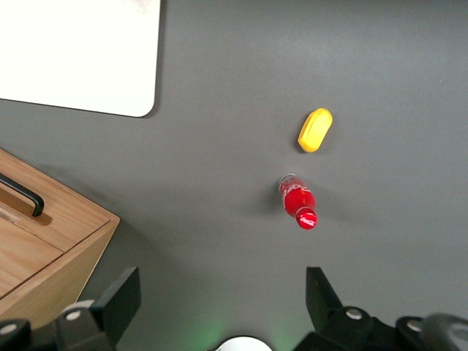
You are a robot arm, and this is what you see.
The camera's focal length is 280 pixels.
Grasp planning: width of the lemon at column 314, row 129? 4.6 centimeters
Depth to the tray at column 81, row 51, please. 52.5 centimeters
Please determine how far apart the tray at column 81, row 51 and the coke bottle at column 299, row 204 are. 48.7 centimeters
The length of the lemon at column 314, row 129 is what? 8.4 centimeters
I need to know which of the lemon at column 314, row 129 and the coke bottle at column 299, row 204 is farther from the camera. the lemon
